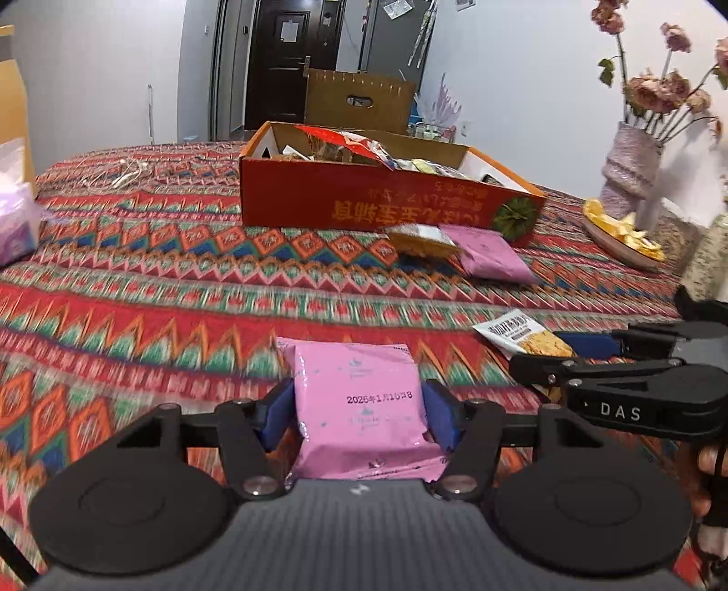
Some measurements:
Input: Taking the point at [455, 475] as the closer one, how much farther is the point at [452, 112]? In millimetres, please. Roughly is fine.
Output: 1810 millimetres
Input: depth of the point at [97, 352]
In millimetres, please. Roughly is fine.
Output: 164 millimetres
Input: Is the point at [81, 372] more in the foreground than the point at [259, 101]? Write 1 for yes and 0 for no.
Output: 1
Input: Please tell me the depth of the point at [172, 113] as seen from the camera. In millimetres, please. Roughly is fine.
Output: 2072 millimetres
Input: Is the point at [466, 472] nearer than 100 millimetres to the camera or not? Write 1 for yes and 0 for no.
Output: 1
Input: Find the real distance, not the image one, between the point at [81, 372] and the point at [97, 352]. In millimetres, please. Roughly is fine.
Output: 18 millimetres
Input: What's the as-the-crow-flies distance from the point at [452, 112] to the point at [172, 113]? In millimetres, please. Roughly is fine.
Output: 2102 millimetres
